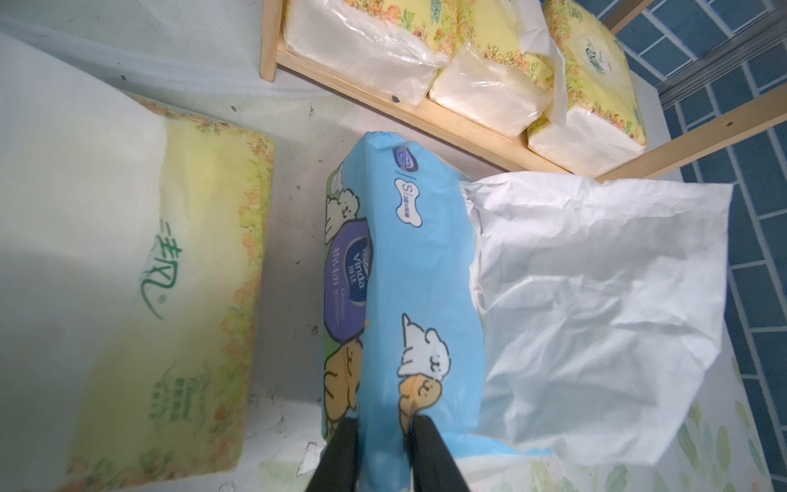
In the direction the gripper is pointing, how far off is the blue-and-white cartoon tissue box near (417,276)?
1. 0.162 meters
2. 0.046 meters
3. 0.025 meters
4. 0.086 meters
3
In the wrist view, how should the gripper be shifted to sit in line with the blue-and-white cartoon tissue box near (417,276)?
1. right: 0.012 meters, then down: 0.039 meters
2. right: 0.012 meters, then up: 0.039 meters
2
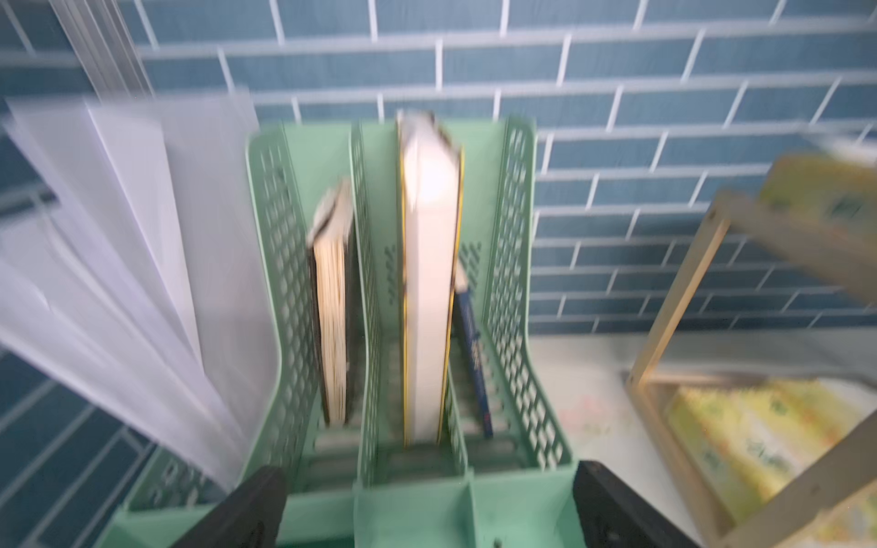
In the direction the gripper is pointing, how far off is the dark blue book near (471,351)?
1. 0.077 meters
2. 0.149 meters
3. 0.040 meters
2
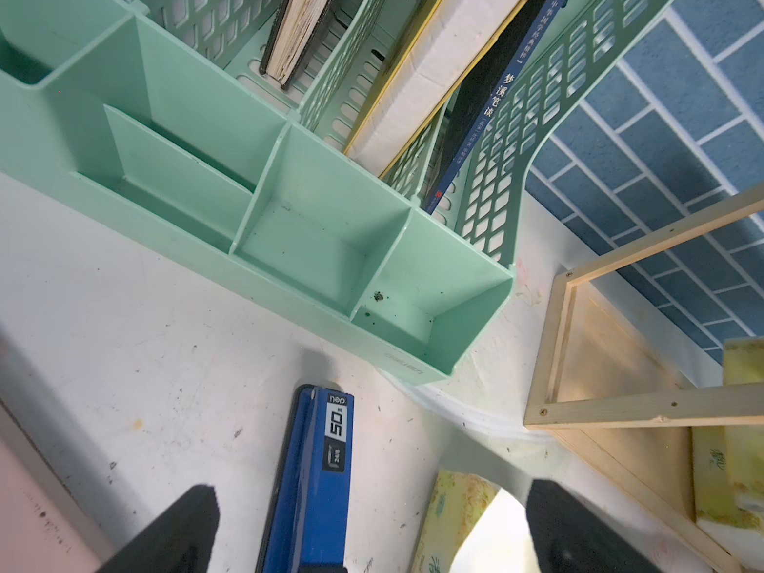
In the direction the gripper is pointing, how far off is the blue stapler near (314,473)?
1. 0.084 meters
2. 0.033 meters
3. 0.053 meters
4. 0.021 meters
3
